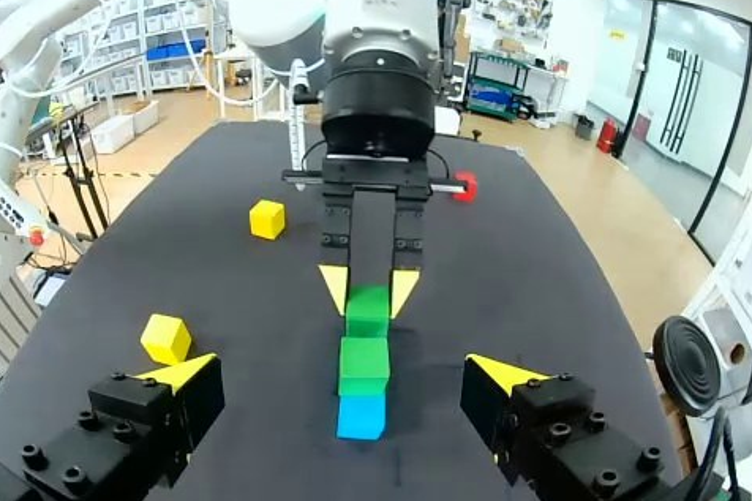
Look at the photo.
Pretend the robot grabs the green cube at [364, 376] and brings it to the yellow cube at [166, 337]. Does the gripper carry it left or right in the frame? left
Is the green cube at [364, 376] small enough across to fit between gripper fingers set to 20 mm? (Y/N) N
